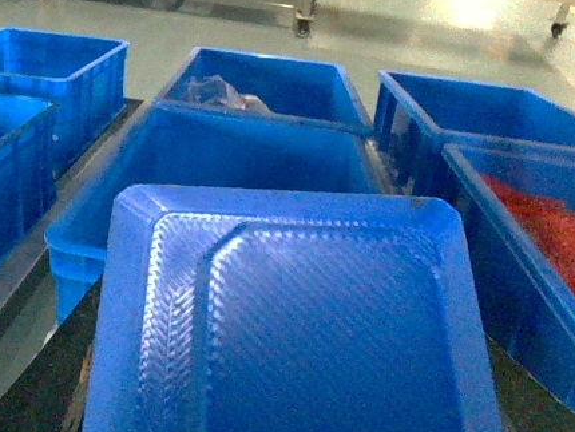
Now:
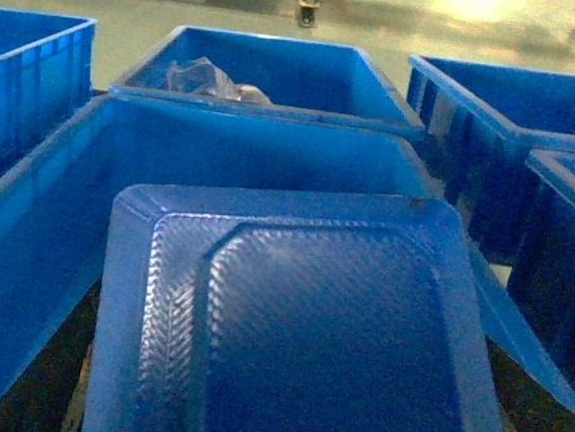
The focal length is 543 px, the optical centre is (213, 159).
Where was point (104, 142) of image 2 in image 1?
[152, 139]
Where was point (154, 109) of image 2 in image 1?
[185, 116]
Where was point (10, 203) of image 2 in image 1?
[111, 174]
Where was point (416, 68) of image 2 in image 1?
[382, 81]
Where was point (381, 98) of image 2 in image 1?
[348, 106]
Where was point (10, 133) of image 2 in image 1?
[73, 133]
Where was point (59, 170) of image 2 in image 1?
[131, 156]
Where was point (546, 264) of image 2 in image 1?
hidden
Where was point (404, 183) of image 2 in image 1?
[354, 166]
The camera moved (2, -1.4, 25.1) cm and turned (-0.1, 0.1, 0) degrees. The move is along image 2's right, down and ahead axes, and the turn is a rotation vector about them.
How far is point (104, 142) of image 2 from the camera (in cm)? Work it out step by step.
Same point in image 1: (152, 139)
Lens distortion: small
Without the rotation = (152, 139) rotated by (0.1, -0.1, 0) degrees = (151, 138)
Parallax in x = 151 - 104 = 47 px
Pixels from centre = 151 - 213 = -62 px
Depth = (focal length * move right - pixels from centre * move ahead) / parallax = (543 * 2 - (-62) * 25.1) / 47 = (1086 - (-1556.2)) / 47 = 2642.2 / 47 = 56.2 cm
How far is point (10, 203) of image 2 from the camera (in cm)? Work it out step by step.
Same point in image 1: (111, 174)
Lens distortion: small
Without the rotation = (111, 174) rotated by (0.1, -0.1, 0) degrees = (110, 173)
Parallax in x = 110 - 10 = 100 px
Pixels from centre = 110 - 213 = -103 px
Depth = (focal length * move right - pixels from centre * move ahead) / parallax = (543 * 2 - (-103) * 25.1) / 100 = (1086 - (-2585.3)) / 100 = 3671.3 / 100 = 36.7 cm
